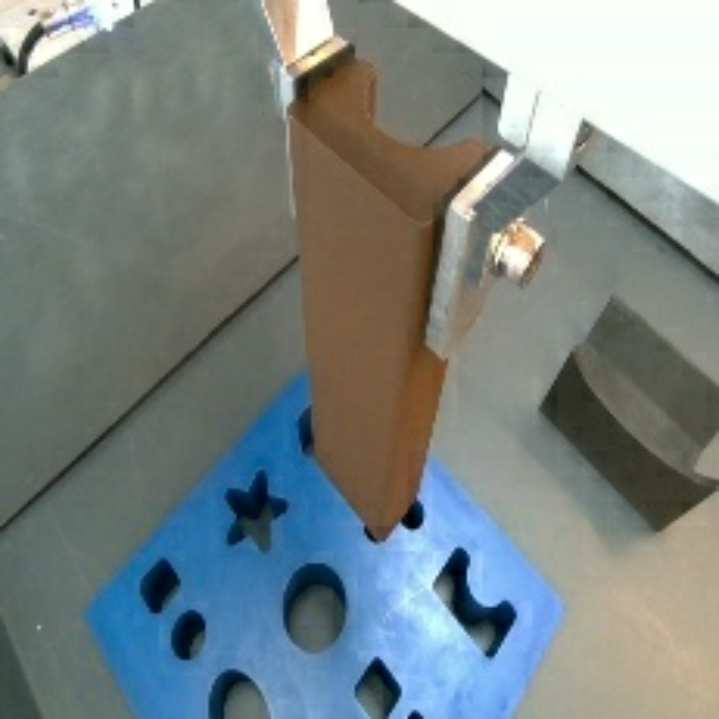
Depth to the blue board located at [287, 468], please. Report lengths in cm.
About 36.0 cm.
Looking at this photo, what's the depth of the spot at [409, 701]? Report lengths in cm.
About 30.2 cm.
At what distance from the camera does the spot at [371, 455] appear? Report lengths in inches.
About 7.2 in.
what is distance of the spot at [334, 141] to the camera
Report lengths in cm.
About 12.3 cm.
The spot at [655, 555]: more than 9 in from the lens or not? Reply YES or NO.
YES.
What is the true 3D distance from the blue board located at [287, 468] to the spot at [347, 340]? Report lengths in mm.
About 218 mm.
